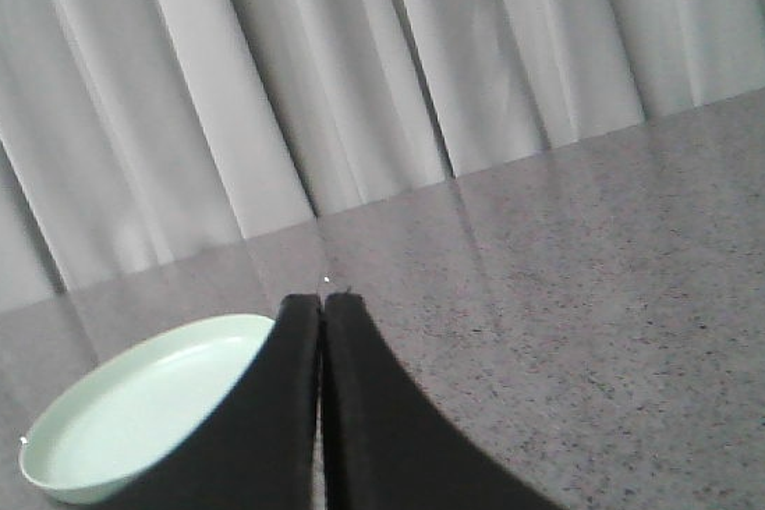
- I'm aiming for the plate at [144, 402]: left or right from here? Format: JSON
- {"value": "left"}
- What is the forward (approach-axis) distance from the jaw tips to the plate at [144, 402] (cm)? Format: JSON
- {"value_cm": 29.7}
